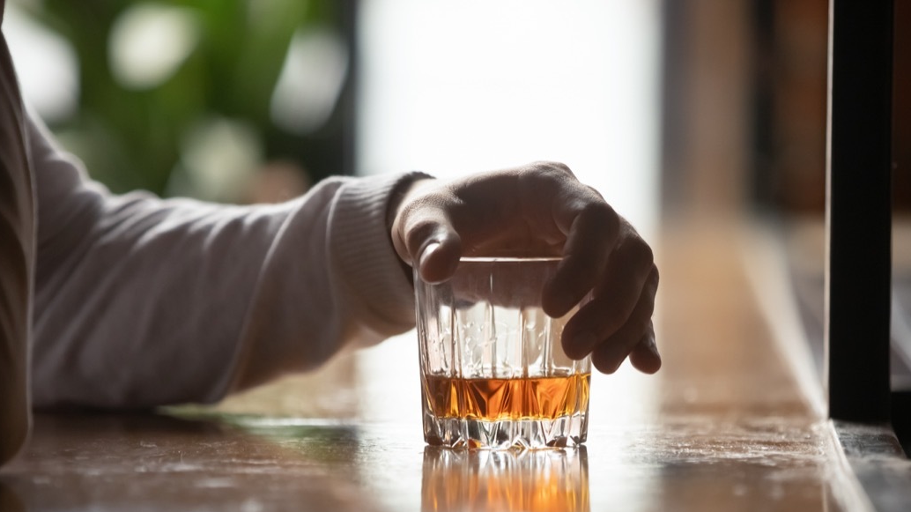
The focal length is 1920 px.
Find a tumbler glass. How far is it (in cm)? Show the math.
Pixel: (498, 360)
Opposite edges: (462, 259), (529, 447)
Size in pixels = sqrt((529 - 462)^2 + (447 - 259)^2) = 200 px
Real size: about 9.6 cm
Distance = focal length * real size / size in pixels = 1920 * 9.6 / 200 = 92.2 cm
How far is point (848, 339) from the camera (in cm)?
100.1
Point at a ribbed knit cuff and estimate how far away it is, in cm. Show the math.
Pixel: (372, 254)
Opposite edges: (355, 180), (391, 334)
Size in pixels = sqrt((391 - 355)^2 + (334 - 180)^2) = 158 px
Real size: about 8.8 cm
Distance = focal length * real size / size in pixels = 1920 * 8.8 / 158 = 106.9 cm
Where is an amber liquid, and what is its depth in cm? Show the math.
Pixel: (507, 397)
Opposite edges: (426, 397), (585, 396)
Size in pixels = sqrt((585 - 426)^2 + (397 - 396)^2) = 159 px
Real size: about 7.7 cm
Distance = focal length * real size / size in pixels = 1920 * 7.7 / 159 = 93.0 cm
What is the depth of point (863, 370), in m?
1.009
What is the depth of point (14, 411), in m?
0.865
